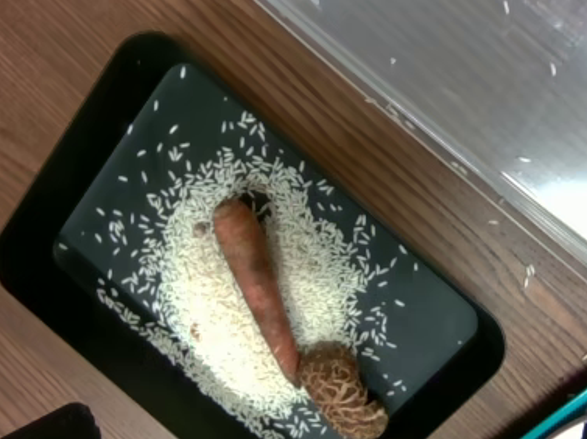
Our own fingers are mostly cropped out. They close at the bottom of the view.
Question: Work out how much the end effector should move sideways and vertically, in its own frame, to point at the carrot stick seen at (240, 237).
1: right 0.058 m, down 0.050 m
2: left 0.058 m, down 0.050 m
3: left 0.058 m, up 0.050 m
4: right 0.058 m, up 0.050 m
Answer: 2

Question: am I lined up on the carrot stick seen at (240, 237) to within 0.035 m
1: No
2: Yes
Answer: 1

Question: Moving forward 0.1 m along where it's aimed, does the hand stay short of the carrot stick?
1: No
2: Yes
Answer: 2

